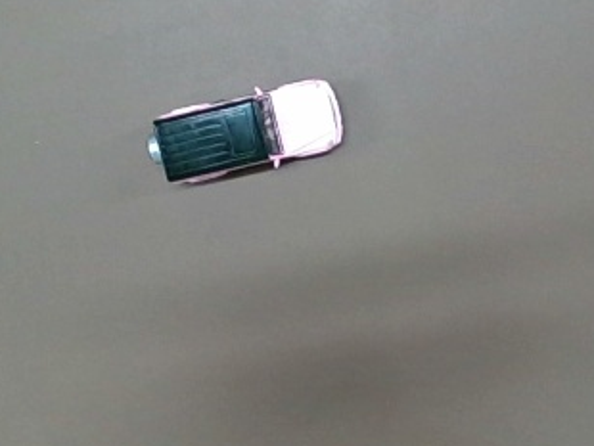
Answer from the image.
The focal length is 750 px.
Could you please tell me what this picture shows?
The picture shows a toy vehicle with a dark roof and a pale pinkish-white hood, seen from above on a plain grey surface.
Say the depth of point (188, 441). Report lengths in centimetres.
58.5
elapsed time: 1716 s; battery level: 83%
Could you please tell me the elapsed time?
1716 s
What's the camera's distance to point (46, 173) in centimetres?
56.1
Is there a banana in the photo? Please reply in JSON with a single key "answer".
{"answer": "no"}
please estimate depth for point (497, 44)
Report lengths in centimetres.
51.6
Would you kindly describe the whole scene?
A single toy car lies on a plain grey-brown surface, viewed from above, with its light hood pointing to the right. The rest of the surface is empty, with some soft, darker shading across the lower part.
